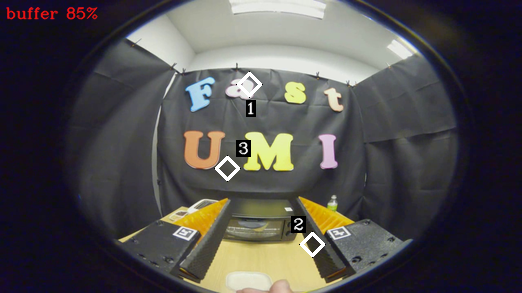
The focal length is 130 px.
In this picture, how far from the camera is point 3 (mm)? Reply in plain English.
From where the picture was taken, point 3 is about 881 mm away.
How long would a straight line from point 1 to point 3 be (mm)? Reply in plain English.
The distance separating point 1 and point 3 is roughly 825 mm.
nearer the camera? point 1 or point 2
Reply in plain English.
From the camera's viewpoint, the closer of point 1 and point 2 is point 2.
